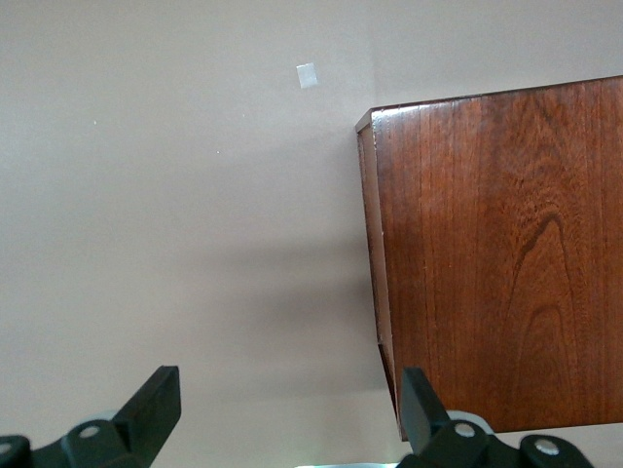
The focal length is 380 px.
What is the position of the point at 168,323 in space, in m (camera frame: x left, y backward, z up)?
(0.235, -0.606, -0.137)

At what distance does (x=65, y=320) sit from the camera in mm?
611

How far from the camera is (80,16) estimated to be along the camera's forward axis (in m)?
0.517

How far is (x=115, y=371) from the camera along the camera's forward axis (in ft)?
2.057

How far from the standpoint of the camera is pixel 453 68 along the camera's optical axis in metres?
0.516

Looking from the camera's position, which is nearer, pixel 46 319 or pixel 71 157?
pixel 71 157

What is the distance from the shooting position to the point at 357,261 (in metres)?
0.575

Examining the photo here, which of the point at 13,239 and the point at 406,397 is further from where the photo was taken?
the point at 13,239

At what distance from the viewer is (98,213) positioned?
573mm

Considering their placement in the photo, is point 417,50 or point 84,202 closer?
point 417,50

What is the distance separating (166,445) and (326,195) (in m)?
0.513

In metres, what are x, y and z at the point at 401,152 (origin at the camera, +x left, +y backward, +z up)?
(-0.078, -0.338, 0.077)

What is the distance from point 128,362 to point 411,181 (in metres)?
0.549

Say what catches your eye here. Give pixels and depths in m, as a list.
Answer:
- box (506, 253): 0.355 m

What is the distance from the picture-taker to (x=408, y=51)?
51.3 cm

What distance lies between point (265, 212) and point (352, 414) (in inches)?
14.45

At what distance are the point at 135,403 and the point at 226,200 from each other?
18.07 inches

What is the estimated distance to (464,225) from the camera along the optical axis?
1.148 ft
